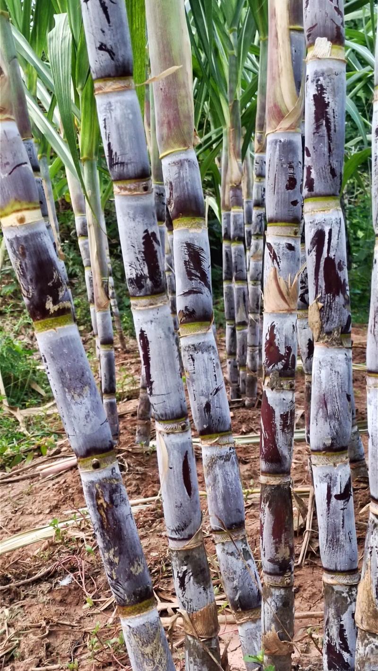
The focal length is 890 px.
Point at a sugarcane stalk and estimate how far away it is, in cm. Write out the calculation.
Position in the image: (256, 231)
Edges: (251, 405), (267, 22)
Size in the image = sqrt((267 - 251)^2 + (405 - 22)^2) = 383 px
Physical size: about 103.6 cm
Distance = focal length * physical size / size in the image = 890 * 103.6 / 383 = 240.7 cm
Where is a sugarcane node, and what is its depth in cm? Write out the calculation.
Position in the image: (113, 84)
Edges: (94, 87), (133, 83)
Size in the image = sqrt((133 - 94)^2 + (87 - 83)^2) = 39 px
Physical size: about 4.2 cm
Distance = focal length * physical size / size in the image = 890 * 4.2 / 39 = 95.8 cm
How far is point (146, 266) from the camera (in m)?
0.98
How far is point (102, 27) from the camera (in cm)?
92.0
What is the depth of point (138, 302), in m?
1.00
